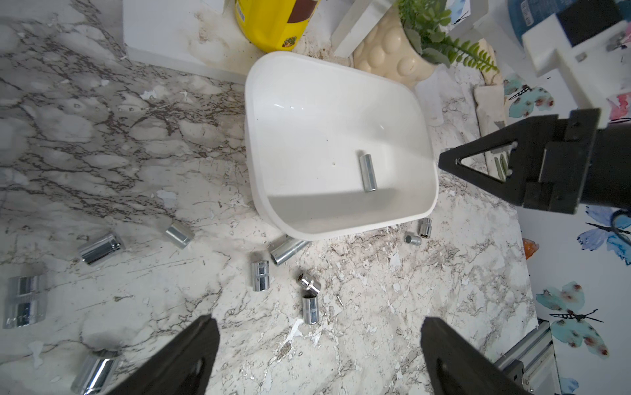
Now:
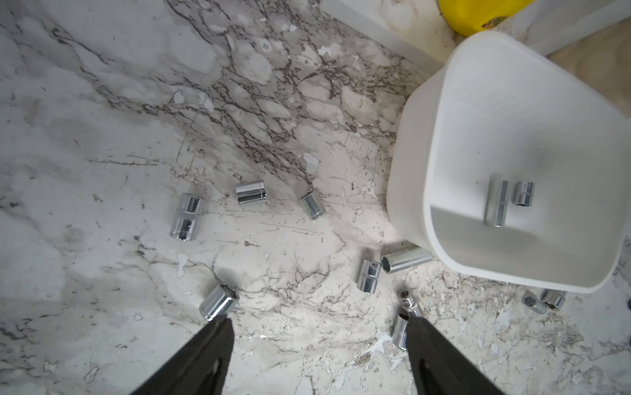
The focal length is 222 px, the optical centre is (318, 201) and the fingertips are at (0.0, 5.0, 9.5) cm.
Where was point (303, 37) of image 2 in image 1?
[120, 88]
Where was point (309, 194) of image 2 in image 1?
[170, 227]
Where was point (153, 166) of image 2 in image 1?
out of view
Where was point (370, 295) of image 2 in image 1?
[270, 291]
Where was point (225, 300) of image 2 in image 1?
[102, 363]
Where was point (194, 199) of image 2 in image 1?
[27, 279]
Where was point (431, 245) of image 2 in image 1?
[286, 231]
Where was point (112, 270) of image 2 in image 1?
out of view
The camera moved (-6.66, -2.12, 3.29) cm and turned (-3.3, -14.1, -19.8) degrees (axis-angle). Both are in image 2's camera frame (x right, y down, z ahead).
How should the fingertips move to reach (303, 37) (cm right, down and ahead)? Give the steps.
Match in image 1: (120, 88)
Lens distortion: small
With the camera's turn undone = (120, 88) rotated by (3.3, 14.1, 19.8) degrees = (239, 43)
Shift in x = 239 - 303 = -64 px
Pixels from centre = 239 - 318 = -79 px
Depth = (focal length * move right - pixels from centre * move ahead) / shift = (222 * (-6.66) - (-79) * 3.29) / (-64) = (-1478.52 - (-259.91)) / (-64) = -1218.61 / (-64) = 19.0 cm
Right of the camera ≈ -1.2 cm
Down from the camera ≈ -13.1 cm
From the fingertips = (right, down, depth) - fingertips = (-1.2, -13.1, 19.0) - (0.0, 5.0, 9.5) = (-1.2, -18.1, 9.5) cm
Between the fingers? no
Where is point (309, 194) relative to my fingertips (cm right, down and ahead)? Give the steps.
Match in image 1: (170, 227)
Lens distortion: small
With the camera's turn undone = (170, 227) rotated by (3.3, 14.1, 19.8) degrees = (240, 175)
Shift in x = 240 - 309 = -69 px
Pixels from centre = 240 - 318 = -78 px
Depth = (focal length * move right - pixels from centre * move ahead) / shift = (222 * (-6.66) - (-78) * 3.29) / (-69) = (-1478.52 - (-256.62)) / (-69) = -1221.9 / (-69) = 17.7 cm
Right of the camera = (x - centre x) * depth / focal length = (309 - 318) * 17.7 / 222 = -0.7 cm
Down from the camera = (y - centre y) * depth / focal length = (194 - 201) * 17.7 / 222 = -0.6 cm
From the fingertips = (right, down, depth) - fingertips = (-0.7, -0.6, 17.7) - (0.0, 5.0, 9.5) = (-0.7, -5.6, 8.2) cm
Between the fingers? no
